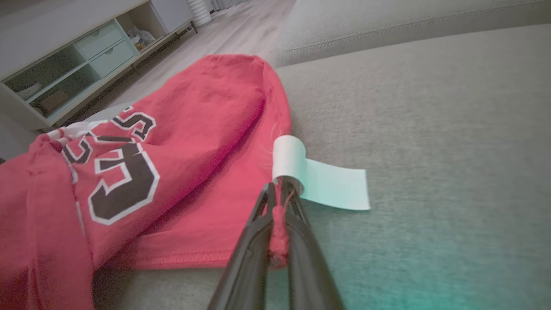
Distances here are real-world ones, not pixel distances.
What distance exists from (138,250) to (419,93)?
0.204m

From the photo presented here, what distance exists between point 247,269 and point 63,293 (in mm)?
95

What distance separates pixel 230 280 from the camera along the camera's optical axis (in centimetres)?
6.1

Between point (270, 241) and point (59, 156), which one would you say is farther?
point (59, 156)

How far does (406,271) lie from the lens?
8.2 cm

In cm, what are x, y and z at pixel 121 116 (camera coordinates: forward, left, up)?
(18.6, 13.8, 5.0)

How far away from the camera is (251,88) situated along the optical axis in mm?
170

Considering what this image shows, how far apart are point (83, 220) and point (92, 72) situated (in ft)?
7.281

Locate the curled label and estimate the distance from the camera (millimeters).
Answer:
[318, 176], 117 millimeters

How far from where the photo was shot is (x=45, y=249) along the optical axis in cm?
9.5

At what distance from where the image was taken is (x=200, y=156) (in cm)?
13.4

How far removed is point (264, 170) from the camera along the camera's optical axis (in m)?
0.127

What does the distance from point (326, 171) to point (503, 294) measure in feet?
0.275

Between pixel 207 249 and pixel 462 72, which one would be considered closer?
pixel 207 249

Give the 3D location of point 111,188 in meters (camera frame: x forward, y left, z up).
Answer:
(0.115, 0.091, -0.009)

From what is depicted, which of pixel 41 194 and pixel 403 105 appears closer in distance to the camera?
pixel 41 194

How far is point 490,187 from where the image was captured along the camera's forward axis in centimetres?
9.2

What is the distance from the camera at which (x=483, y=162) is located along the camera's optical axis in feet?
0.328
